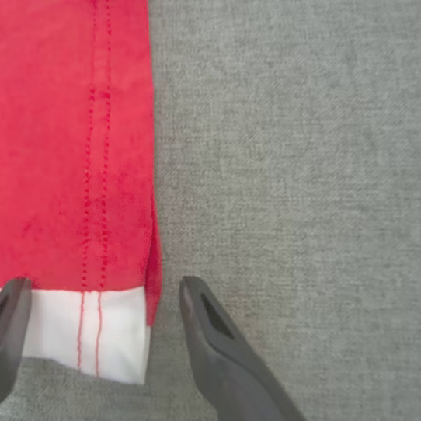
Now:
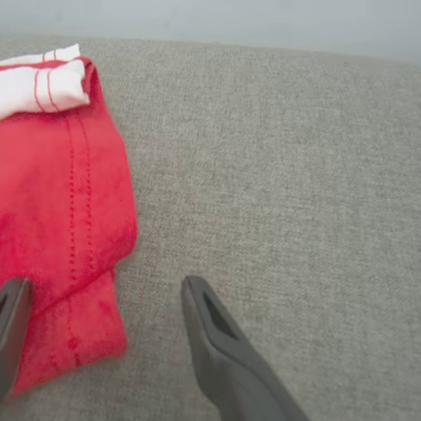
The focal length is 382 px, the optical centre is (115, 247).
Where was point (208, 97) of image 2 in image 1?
out of view
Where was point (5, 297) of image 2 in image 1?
on the gripper
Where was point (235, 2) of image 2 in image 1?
out of view
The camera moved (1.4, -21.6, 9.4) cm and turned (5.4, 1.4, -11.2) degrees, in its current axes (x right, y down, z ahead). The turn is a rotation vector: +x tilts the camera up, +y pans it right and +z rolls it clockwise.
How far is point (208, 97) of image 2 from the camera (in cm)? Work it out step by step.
In image 1: out of view, so can't triangulate
Depth ≈ 17.1 cm
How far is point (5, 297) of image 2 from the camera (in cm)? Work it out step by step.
In image 1: it moves with the camera, so can't triangulate
Depth ≈ 9.5 cm
